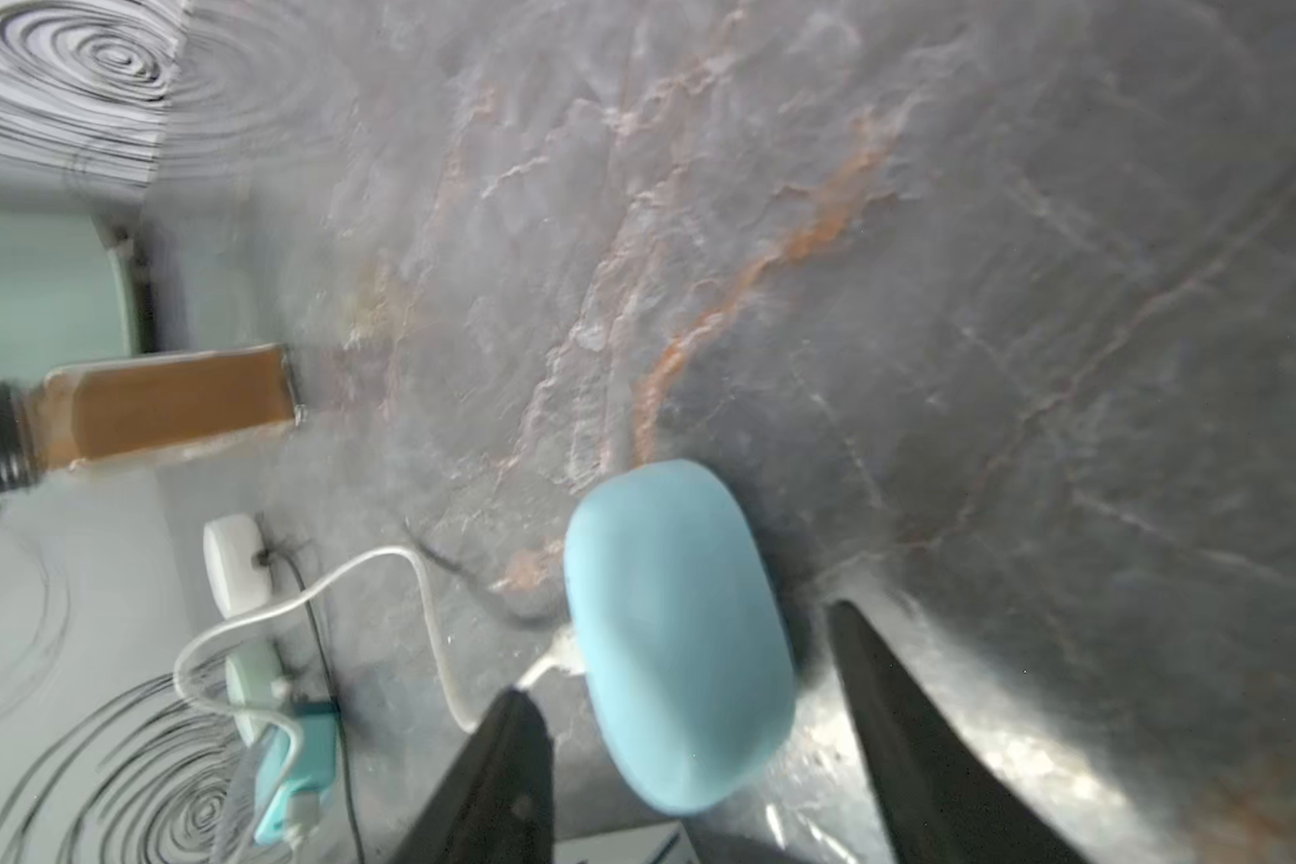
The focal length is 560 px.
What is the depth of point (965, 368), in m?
0.106
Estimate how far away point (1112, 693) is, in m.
0.091
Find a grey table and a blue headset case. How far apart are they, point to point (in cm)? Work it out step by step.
Grey table: at (1035, 214), depth ≈ 10.0 cm
Blue headset case: at (680, 633), depth ≈ 11.1 cm
Difference in the image plane ≈ 9.8 cm
Depth difference = 11.1 − 10.0 = 1.1 cm
Straight-line distance = √(difference in the image plane² + depth difference²) = √(9.8² + 1.1²) = 9.9 cm
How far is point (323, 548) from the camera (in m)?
0.284
